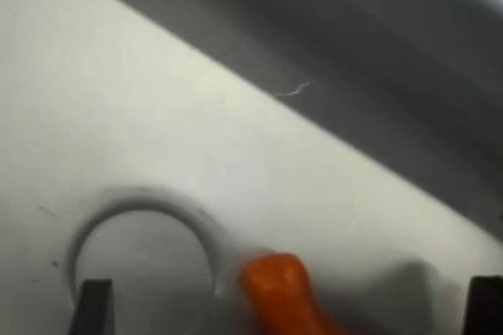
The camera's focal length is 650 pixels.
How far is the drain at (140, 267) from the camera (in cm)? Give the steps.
Real span ~ 4.1 cm
Edge pixels: (105, 217), (188, 334)
Span in the image = sqrt((188 - 105)**2 + (334 - 217)**2) = 143 px
Depth = focal length * real span / span in the image = 650 * 4.1 / 143 = 18.6 cm
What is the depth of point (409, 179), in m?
0.179
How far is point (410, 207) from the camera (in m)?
0.180
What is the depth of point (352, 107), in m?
0.177
